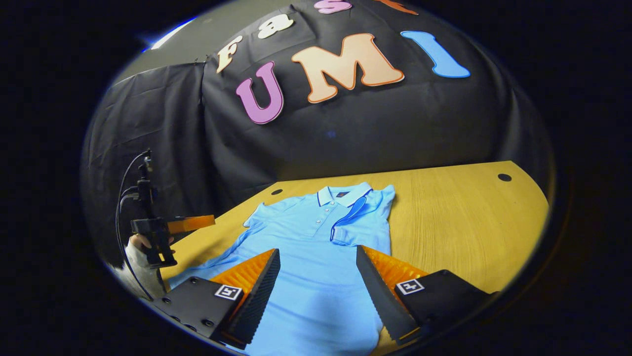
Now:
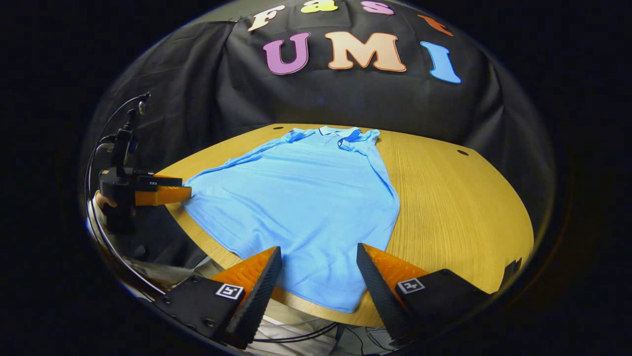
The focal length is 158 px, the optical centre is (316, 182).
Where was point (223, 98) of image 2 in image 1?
[219, 158]
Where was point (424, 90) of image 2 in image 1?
[436, 99]
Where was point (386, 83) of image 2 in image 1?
[386, 104]
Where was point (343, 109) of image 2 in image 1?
[345, 153]
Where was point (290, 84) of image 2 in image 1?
[277, 134]
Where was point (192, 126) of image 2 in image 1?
[194, 194]
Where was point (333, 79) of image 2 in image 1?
[320, 117]
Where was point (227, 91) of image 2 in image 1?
[220, 150]
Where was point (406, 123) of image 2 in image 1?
[428, 153]
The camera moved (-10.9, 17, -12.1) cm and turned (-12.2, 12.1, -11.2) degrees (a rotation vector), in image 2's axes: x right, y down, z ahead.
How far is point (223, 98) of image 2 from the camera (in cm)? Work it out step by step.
Same point in image 1: (219, 158)
Lens distortion: too large to triangulate
Depth: about 78.2 cm
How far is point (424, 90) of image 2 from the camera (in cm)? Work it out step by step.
Same point in image 1: (436, 99)
Lens distortion: too large to triangulate
Depth: about 47.1 cm
